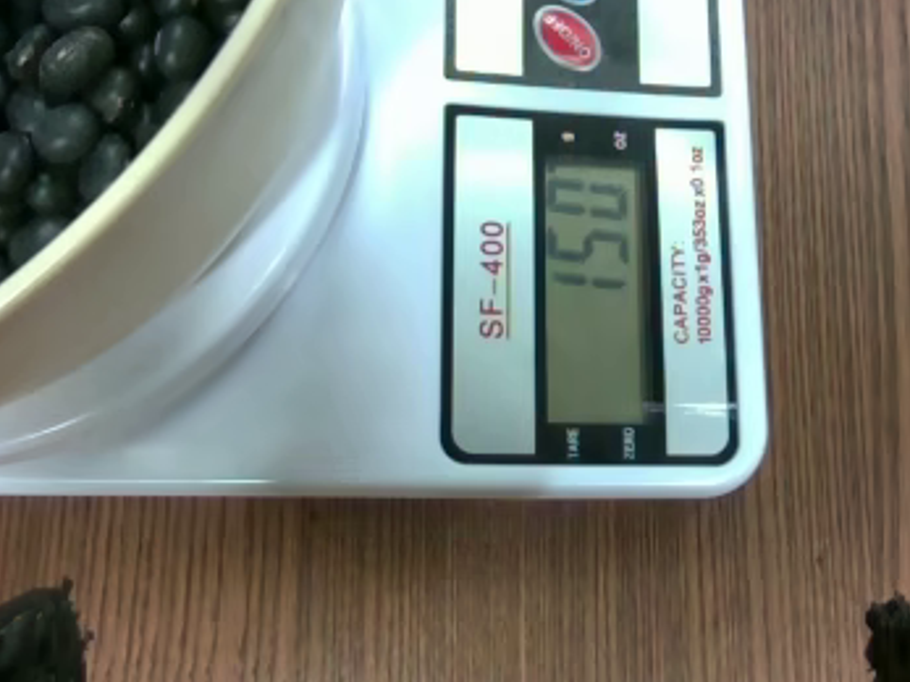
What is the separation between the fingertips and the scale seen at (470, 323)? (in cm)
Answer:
7.1cm.
